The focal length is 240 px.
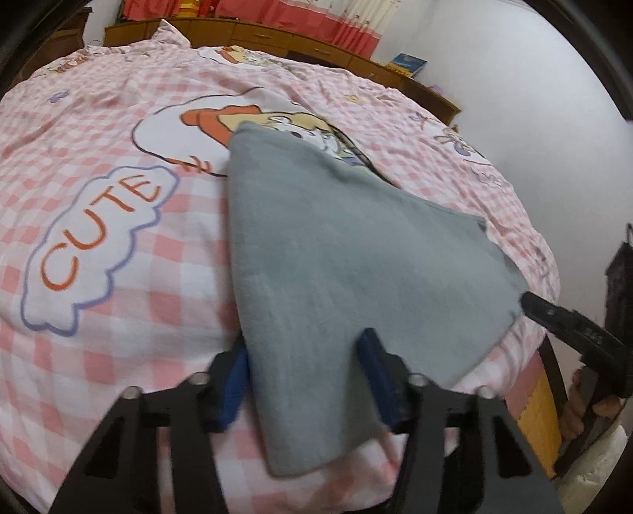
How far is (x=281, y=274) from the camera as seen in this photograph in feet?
0.376

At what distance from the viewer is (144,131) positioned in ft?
0.605

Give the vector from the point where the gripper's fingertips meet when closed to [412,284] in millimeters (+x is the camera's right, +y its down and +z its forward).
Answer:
(69, -25, 17)

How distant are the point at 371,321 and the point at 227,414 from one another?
8.6 centimetres

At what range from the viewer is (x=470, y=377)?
0.461ft

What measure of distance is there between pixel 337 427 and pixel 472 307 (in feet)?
0.479

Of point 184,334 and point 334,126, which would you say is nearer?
point 184,334

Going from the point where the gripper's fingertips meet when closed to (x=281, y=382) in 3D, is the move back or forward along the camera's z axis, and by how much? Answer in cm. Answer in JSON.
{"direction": "back", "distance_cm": 3.6}

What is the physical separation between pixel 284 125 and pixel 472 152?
637 millimetres

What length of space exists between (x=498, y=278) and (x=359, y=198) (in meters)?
0.184

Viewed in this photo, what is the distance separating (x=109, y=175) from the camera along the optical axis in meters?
0.124

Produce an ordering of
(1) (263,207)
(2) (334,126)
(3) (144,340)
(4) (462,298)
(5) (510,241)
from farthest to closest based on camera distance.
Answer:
(5) (510,241), (2) (334,126), (4) (462,298), (1) (263,207), (3) (144,340)

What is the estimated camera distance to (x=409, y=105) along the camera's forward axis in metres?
0.644

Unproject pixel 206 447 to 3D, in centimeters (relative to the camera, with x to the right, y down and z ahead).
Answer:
(-2.6, 4.6, 4.6)

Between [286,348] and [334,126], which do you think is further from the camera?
[334,126]

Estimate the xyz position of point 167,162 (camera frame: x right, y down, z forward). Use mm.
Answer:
(-108, -84, 153)

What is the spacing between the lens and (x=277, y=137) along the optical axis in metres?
0.152

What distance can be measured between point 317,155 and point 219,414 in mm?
166

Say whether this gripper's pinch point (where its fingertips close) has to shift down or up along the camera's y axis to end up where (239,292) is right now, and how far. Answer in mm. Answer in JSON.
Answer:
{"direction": "up", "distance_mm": 25}

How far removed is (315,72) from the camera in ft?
1.826

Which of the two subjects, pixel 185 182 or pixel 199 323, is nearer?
pixel 199 323

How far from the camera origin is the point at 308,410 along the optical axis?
93mm

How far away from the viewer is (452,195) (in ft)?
1.189

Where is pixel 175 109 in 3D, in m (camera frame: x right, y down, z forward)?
(-0.176, -0.216, 0.238)

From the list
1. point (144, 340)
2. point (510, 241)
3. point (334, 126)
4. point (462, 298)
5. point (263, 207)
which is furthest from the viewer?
point (510, 241)

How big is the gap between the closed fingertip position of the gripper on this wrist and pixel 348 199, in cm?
9.5

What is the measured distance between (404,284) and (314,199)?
0.078 metres
